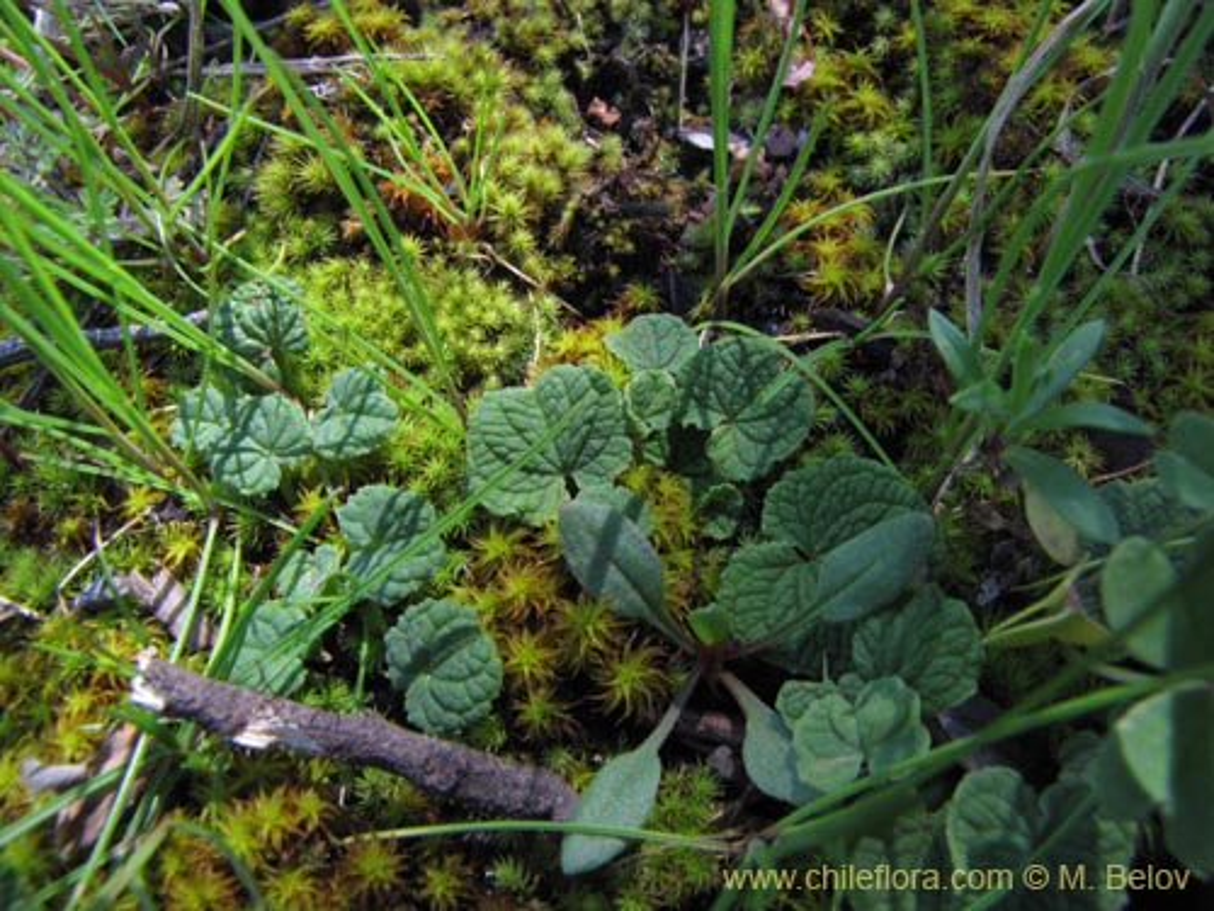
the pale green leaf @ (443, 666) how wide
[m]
0.021

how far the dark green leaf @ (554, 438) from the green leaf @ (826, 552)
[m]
0.049

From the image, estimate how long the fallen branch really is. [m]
0.069

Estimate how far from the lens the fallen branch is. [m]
0.194

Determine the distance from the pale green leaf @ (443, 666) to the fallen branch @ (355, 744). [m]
0.019

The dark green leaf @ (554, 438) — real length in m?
0.030

